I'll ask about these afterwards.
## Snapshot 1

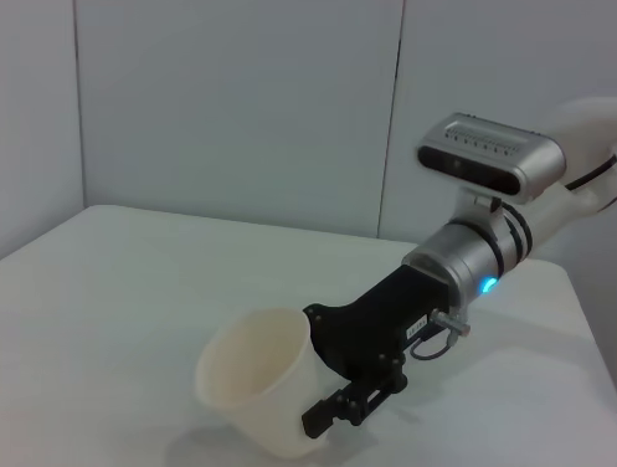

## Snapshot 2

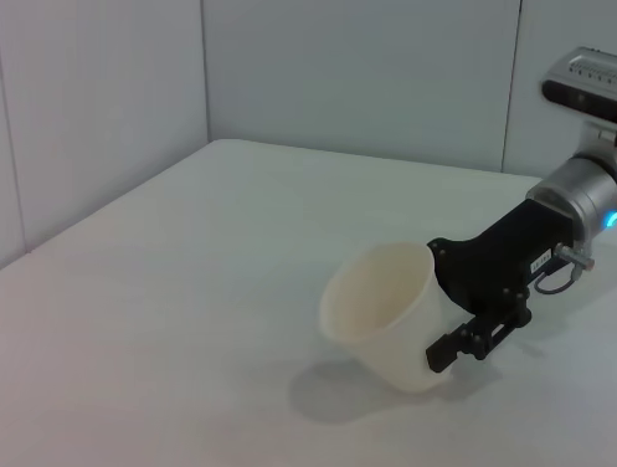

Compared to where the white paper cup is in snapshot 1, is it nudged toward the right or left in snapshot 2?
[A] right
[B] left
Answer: [A] right
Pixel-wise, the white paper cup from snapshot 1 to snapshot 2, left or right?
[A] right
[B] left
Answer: [A] right
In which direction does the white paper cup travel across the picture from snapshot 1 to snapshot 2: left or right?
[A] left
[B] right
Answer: [B] right
